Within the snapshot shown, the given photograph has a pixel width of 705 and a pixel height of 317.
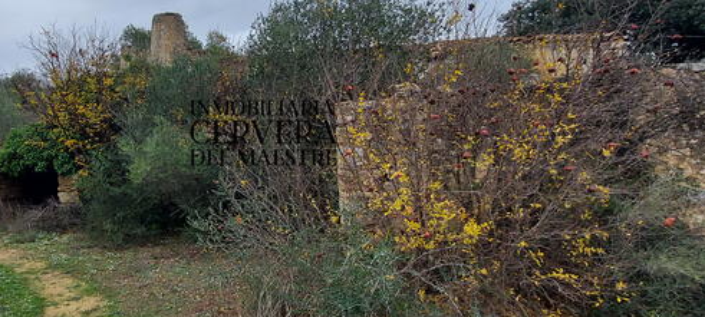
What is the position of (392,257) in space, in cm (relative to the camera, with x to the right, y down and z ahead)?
(25, 70, 344)

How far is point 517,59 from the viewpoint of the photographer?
17.7 ft

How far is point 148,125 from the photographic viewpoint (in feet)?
23.5

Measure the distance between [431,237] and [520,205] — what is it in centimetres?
77

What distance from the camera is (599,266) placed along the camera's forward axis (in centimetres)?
400

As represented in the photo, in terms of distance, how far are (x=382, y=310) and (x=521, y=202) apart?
4.68 ft

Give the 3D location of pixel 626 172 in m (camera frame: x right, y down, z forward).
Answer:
(2.34, 0.11, 4.65)

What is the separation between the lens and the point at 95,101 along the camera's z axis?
8.46 meters

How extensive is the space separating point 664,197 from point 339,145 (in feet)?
8.52

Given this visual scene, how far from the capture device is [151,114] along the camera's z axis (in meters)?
7.29

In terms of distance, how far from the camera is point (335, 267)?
352 centimetres

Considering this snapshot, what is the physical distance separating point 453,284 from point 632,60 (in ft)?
9.77

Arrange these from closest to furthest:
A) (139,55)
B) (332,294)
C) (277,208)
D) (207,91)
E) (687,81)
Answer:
(332,294)
(277,208)
(687,81)
(207,91)
(139,55)

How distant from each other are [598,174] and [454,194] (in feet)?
3.72

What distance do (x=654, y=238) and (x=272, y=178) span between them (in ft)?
10.5

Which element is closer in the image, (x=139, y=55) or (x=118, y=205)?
(x=118, y=205)

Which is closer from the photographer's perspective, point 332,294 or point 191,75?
point 332,294

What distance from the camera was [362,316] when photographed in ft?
11.1

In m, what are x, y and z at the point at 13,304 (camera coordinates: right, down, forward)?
(-3.55, 1.55, 4.36)

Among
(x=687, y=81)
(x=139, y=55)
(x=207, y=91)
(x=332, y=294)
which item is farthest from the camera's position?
(x=139, y=55)

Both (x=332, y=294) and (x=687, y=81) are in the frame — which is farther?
(x=687, y=81)

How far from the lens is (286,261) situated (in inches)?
150

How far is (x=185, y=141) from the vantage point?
632 centimetres
